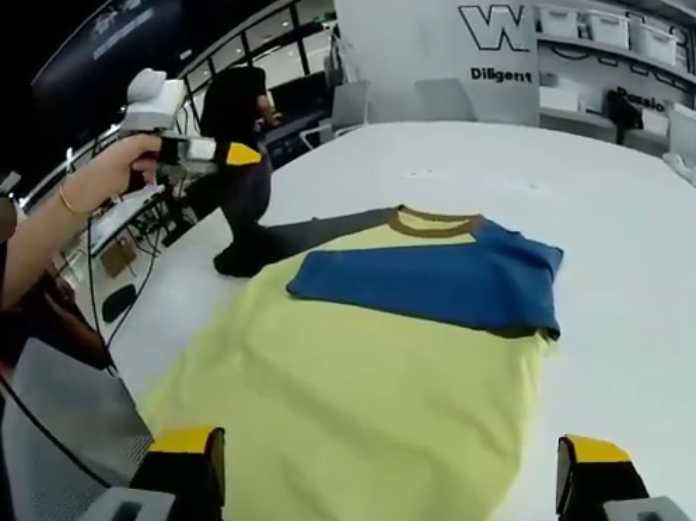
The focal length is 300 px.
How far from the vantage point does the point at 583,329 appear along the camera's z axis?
19.6 cm

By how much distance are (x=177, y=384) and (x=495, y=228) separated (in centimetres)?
42.0

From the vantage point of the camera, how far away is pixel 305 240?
43.0 centimetres

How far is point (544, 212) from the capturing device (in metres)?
0.362

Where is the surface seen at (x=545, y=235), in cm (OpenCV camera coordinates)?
(24.9, -4.0, 31.6)

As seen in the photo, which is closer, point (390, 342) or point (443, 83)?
point (390, 342)

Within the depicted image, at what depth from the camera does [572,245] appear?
0.952 ft

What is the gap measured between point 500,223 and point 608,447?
0.346 m

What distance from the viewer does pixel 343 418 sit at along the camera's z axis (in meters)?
0.197

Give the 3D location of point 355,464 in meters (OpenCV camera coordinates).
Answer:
(0.001, 0.136, 0.165)

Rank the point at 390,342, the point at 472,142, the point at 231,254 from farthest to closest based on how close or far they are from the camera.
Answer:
the point at 472,142 > the point at 231,254 > the point at 390,342

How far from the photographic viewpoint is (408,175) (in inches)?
22.32

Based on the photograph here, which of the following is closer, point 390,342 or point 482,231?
point 390,342

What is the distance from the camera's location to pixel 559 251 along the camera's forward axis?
0.274m

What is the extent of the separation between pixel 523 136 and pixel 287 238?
2.470 ft

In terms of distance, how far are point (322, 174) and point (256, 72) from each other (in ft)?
5.286

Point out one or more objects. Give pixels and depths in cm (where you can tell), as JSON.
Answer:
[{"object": "white table", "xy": [649, 259]}, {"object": "T-shirt", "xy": [369, 371], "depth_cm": 22.6}, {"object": "dark grey sleeve", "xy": [319, 234], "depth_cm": 43.3}, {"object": "brown collar", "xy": [433, 221], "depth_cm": 39.1}, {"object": "blue sleeve", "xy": [439, 280], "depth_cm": 28.6}]

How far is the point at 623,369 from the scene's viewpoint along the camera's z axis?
0.150 metres
